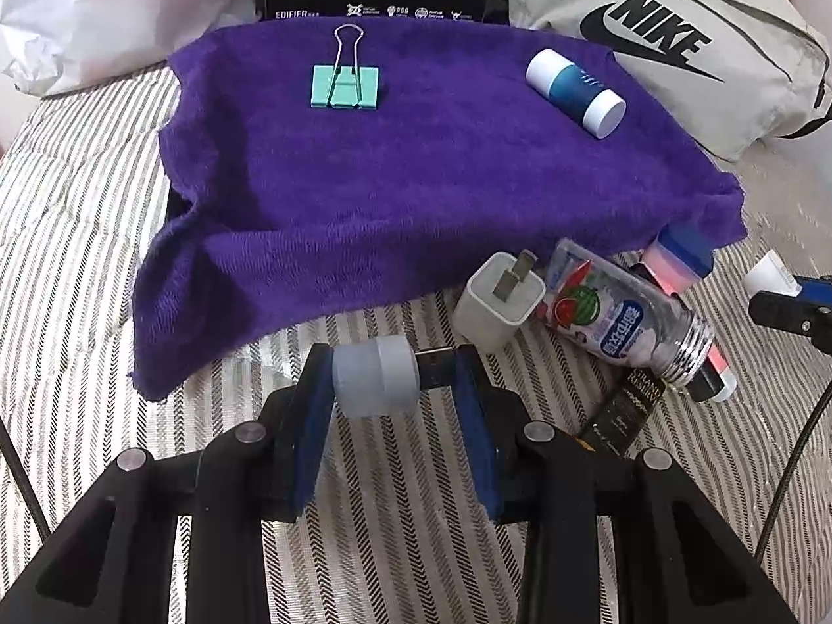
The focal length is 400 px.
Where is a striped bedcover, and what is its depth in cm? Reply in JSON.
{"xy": [71, 217], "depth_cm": 17.7}
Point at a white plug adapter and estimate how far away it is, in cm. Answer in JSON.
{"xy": [498, 306], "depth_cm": 14.3}
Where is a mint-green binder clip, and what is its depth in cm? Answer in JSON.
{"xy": [345, 86], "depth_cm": 23.6}
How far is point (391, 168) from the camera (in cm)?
21.2
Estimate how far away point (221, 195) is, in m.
0.159
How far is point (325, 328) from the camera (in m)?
0.158
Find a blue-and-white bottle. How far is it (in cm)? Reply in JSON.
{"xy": [575, 93], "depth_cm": 25.1}
